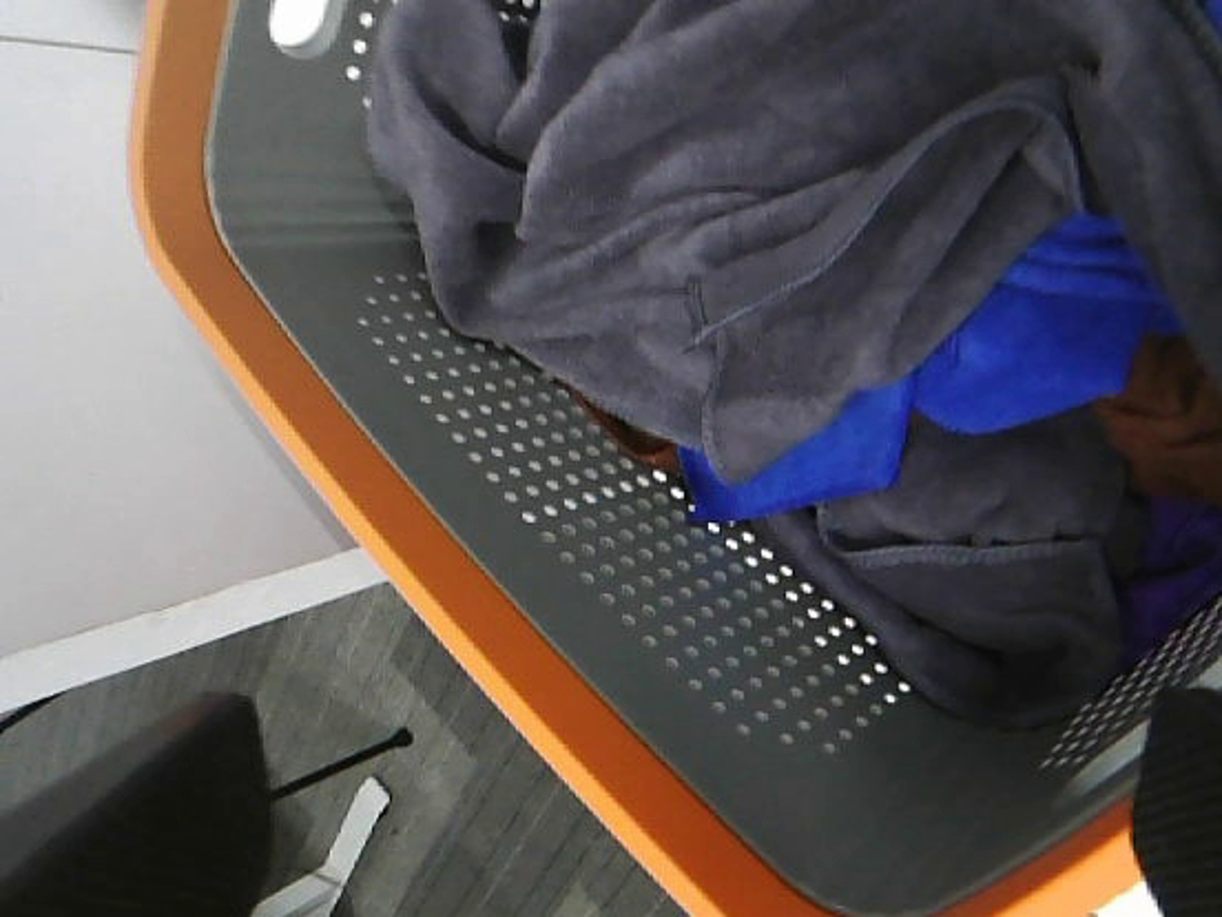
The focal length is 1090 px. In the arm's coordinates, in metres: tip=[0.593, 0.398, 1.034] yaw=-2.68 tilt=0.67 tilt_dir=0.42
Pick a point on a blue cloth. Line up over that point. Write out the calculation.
Blue cloth: at (1030, 333)
Spot straight below the gripper: (1220, 398)
Gap right in the image ~ -0.061 m
Gap up in the image ~ 0.006 m
Image right, in the arm's axes = (cos(yaw), sin(yaw)) = (cos(-2.68), sin(-2.68)) = (-0.895, -0.445)
Image up, in the arm's axes = (-sin(yaw), cos(yaw)) = (0.445, -0.895)
Move = gap right * image right + gap up * image up = -0.061 * (-0.895, -0.445) + 0.006 * (0.445, -0.895) = (0.057, 0.022) m
Target = tip + move = (0.593, 0.398) + (0.057, 0.022) = (0.650, 0.420) m
Distance to move = sqrt(0.057**2 + 0.022**2) = 0.061 m
Lined up before moving (within 0.02 m)? 0.061 >= 0.02, so no
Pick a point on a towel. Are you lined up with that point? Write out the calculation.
Towel: at (775, 200)
Spot straight below the gripper: (1220, 398)
Gap right in the image ~ -0.141 m
Gap up in the image ~ 0.041 m
Image right, in the arm's axes = (cos(yaw), sin(yaw)) = (cos(-2.68), sin(-2.68)) = (-0.895, -0.445)
Image up, in the arm's axes = (-sin(yaw), cos(yaw)) = (0.445, -0.895)
Move = gap right * image right + gap up * image up = -0.141 * (-0.895, -0.445) + 0.041 * (0.445, -0.895) = (0.144, 0.026) m
Target = tip + move = (0.593, 0.398) + (0.144, 0.026) = (0.737, 0.424) m
Distance to move = sqrt(0.144**2 + 0.026**2) = 0.146 m
Lined up (within 0.02 m)? 0.146 >= 0.02, so no
